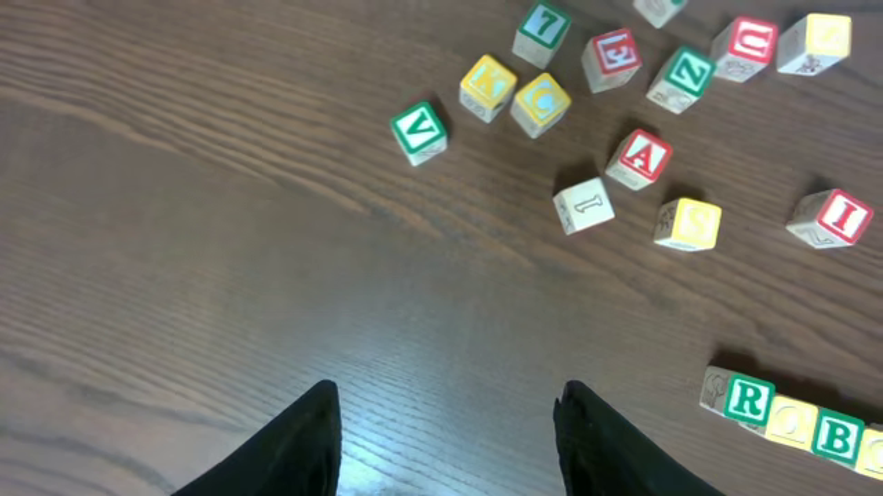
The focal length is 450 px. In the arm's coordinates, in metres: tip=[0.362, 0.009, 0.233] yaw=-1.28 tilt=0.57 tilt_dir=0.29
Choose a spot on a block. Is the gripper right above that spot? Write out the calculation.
Block: at (832, 218)
Going straight down, the gripper lands at: (443, 329)
Gap right in the image ≈ 0.267 m
Gap up in the image ≈ 0.079 m
Image right, in the arm's axes = (cos(yaw), sin(yaw)) = (cos(-1.28), sin(-1.28)) = (0.287, -0.958)
Image up, in the arm's axes = (-sin(yaw), cos(yaw)) = (0.958, 0.287)
Move = gap right · image right + gap up · image up = 0.267 · (0.287, -0.958) + 0.079 · (0.958, 0.287) = (0.152, -0.233) m
Goal = tip + move = (0.362, 0.009) + (0.152, -0.233) = (0.514, -0.224) m
Distance to move = √(0.152² + (-0.233)²) = 0.278 m
Lined up (within 0.02 m)? 0.278 ≥ 0.02, so no
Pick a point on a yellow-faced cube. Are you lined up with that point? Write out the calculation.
Yellow-faced cube: at (541, 104)
Going straight down, the gripper lands at: (443, 329)
Gap right in the image ≈ 0.069 m
Gap up in the image ≈ 0.160 m
Image right, in the arm's axes = (cos(yaw), sin(yaw)) = (cos(-1.28), sin(-1.28)) = (0.287, -0.958)
Image up, in the arm's axes = (-sin(yaw), cos(yaw)) = (0.958, 0.287)
Move = gap right · image right + gap up · image up = 0.069 · (0.287, -0.958) + 0.160 · (0.958, 0.287) = (0.173, -0.020) m
Goal = tip + move = (0.362, 0.009) + (0.173, -0.020) = (0.535, -0.011) m
Distance to move = √(0.173² + (-0.020)²) = 0.174 m
Lined up (within 0.02 m)? 0.174 ≥ 0.02, so no
